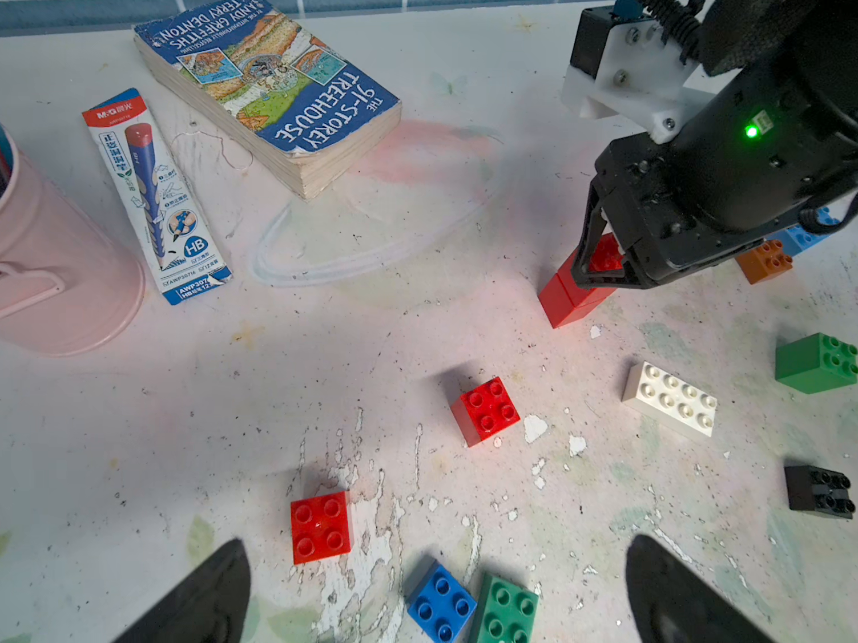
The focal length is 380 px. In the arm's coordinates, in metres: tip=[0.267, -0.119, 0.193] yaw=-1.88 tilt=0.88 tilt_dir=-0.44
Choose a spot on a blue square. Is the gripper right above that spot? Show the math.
Blue square: at (440, 603)
Where the gripper would land: (395, 513)
Offset right in the picture ≈ 0.029 m
Offset up in the picture ≈ -0.047 m
Picture right, in the arm's axes = (cos(yaw), sin(yaw)) = (cos(-1.88), sin(-1.88)) = (-0.304, -0.953)
Picture up, in the arm's axes = (-sin(yaw), cos(yaw)) = (0.953, -0.304)
Move = offset right × picture right + offset up × picture up = 0.029 × (-0.304, -0.953) + (-0.047) × (0.953, -0.304) = (-0.054, -0.013) m
Goal = tip + move = (0.267, -0.119) + (-0.054, -0.013) = (0.213, -0.132) m
Distance to move = √((-0.054)² + (-0.013)²) = 0.056 m
Lined up (within 0.02 m)? 0.056 ≥ 0.02, so no
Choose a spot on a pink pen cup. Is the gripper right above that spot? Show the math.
Pink pen cup: at (33, 278)
Where the gripper would land: (395, 513)
Offset right in the picture ≈ -0.201 m
Offset up in the picture ≈ 0.111 m
Picture right, in the arm's axes = (cos(yaw), sin(yaw)) = (cos(-1.88), sin(-1.88)) = (-0.304, -0.953)
Picture up, in the arm's axes = (-sin(yaw), cos(yaw)) = (0.953, -0.304)
Move = offset right × picture right + offset up × picture up = -0.201 × (-0.304, -0.953) + 0.111 × (0.953, -0.304) = (0.167, 0.158) m
Goal = tip + move = (0.267, -0.119) + (0.167, 0.158) = (0.434, 0.039) m
Distance to move = √(0.167² + 0.158²) = 0.230 m
Lined up (within 0.02 m)? 0.230 ≥ 0.02, so no
